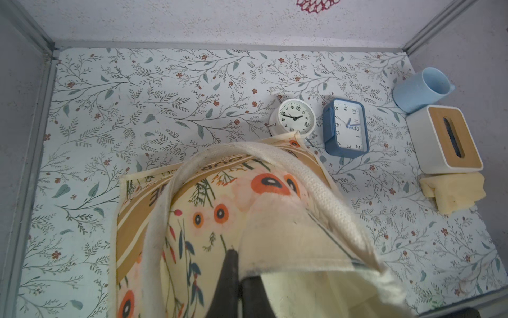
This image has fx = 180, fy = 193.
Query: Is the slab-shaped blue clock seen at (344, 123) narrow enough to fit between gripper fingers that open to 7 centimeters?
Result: no
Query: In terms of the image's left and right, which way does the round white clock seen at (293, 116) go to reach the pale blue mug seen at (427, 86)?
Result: right
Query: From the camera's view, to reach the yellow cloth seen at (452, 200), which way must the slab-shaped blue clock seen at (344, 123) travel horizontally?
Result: right
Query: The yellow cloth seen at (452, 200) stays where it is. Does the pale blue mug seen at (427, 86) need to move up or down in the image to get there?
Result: down
